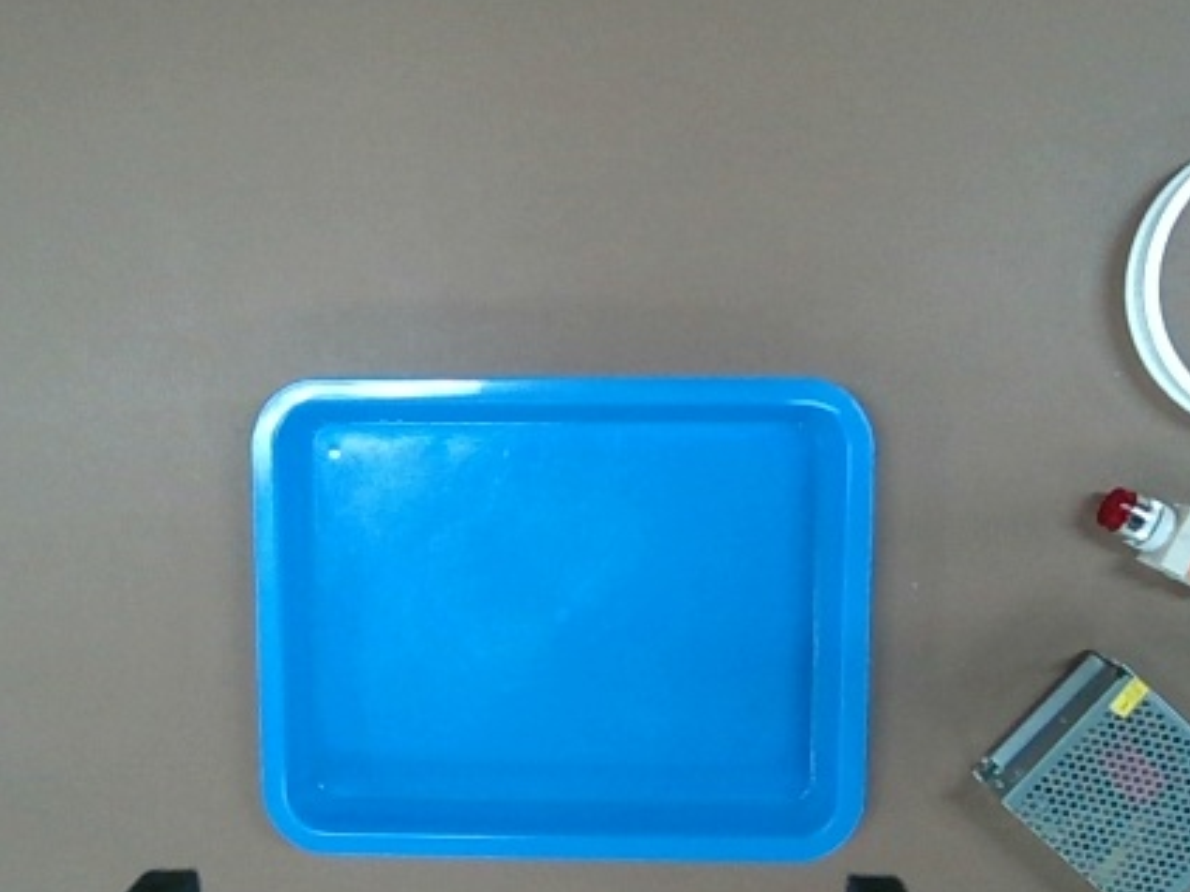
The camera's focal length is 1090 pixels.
Question: how wide would u say the blue tray is
a. 11.9 centimetres
b. 16.8 centimetres
c. 23.7 centimetres
d. 33.5 centimetres
Answer: d

Question: Distance of the blue tray from the lens?
a. 32.0 centimetres
b. 62.0 centimetres
Answer: b

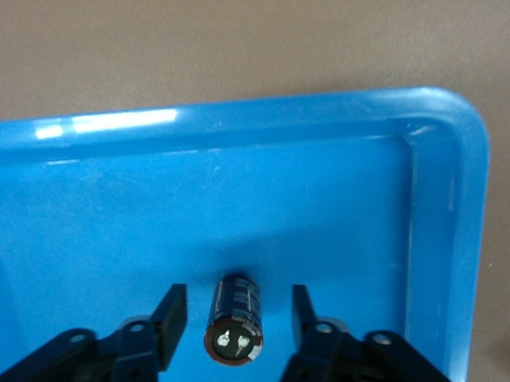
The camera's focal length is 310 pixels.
Question: how wide would u say the capacitor is
a. 1.6 centimetres
b. 0.9 centimetres
c. 0.6 centimetres
d. 2.7 centimetres
Answer: d

Question: Distance of the capacitor from the lens?
a. 7.3 centimetres
b. 15.3 centimetres
Answer: b

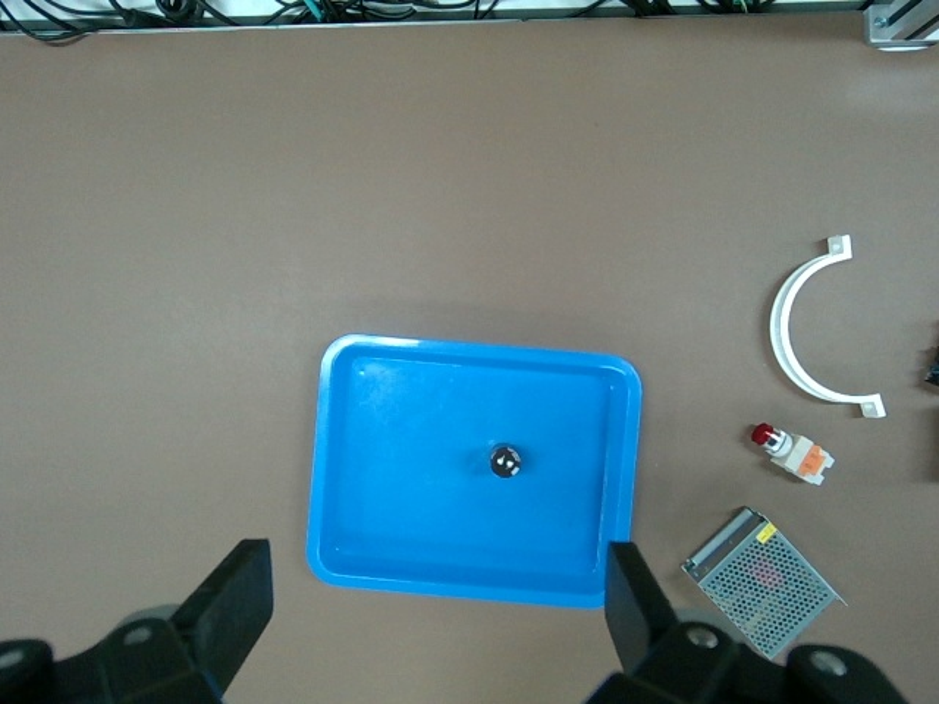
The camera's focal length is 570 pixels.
Question: Distance of the blue tray from the lens?
a. 38.8 centimetres
b. 98.2 centimetres
c. 61.7 centimetres
d. 156.4 centimetres
Answer: c

